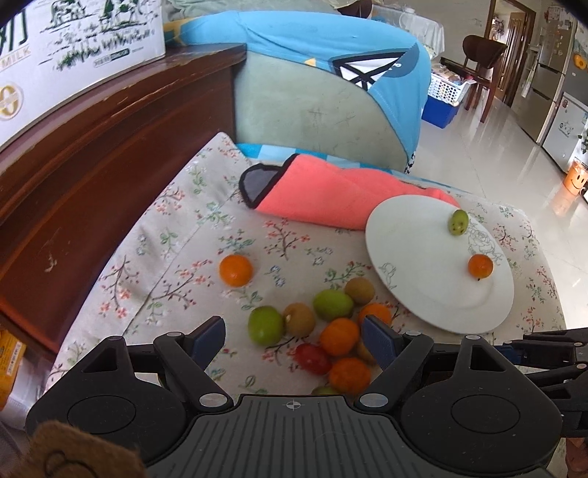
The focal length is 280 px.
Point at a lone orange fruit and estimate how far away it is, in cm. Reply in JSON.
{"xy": [235, 270], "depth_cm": 24.9}
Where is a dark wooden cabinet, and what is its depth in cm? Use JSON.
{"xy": [110, 147], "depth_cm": 20.0}
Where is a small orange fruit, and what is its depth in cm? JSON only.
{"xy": [479, 266], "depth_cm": 26.1}
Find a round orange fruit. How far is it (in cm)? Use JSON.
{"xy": [338, 336], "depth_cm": 20.6}
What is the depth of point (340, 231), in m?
0.322
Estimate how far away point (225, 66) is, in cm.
31.8
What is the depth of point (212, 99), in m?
0.346
